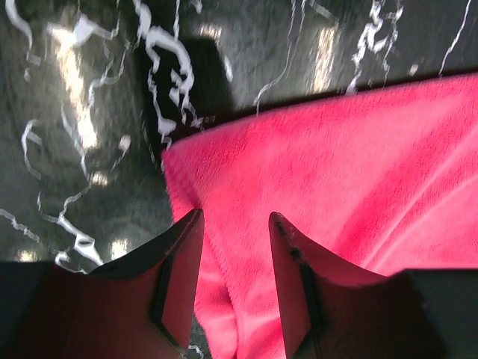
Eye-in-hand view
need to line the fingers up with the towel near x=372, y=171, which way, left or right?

right

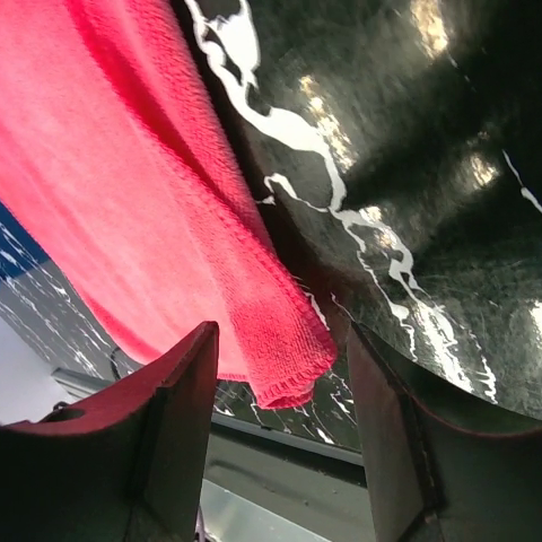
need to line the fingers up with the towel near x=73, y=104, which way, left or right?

left

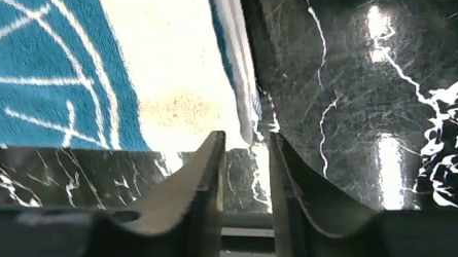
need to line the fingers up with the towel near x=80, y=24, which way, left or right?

left

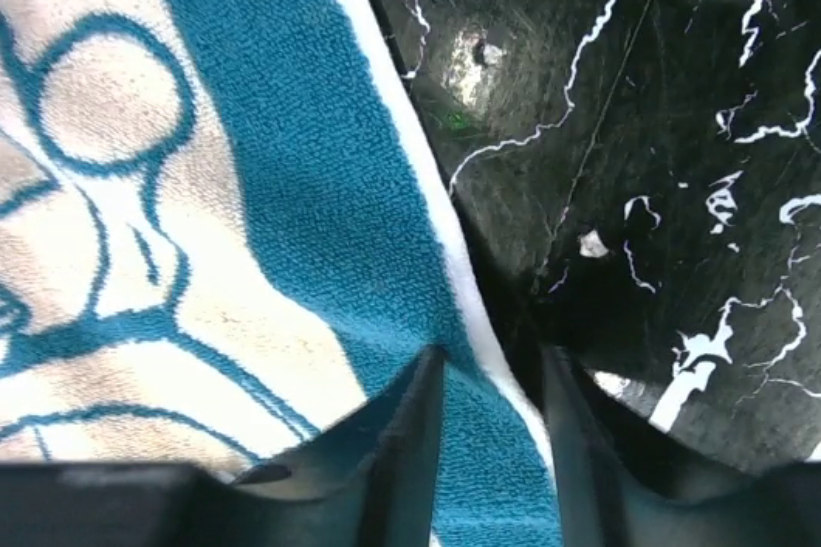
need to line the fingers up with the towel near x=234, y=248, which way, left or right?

left

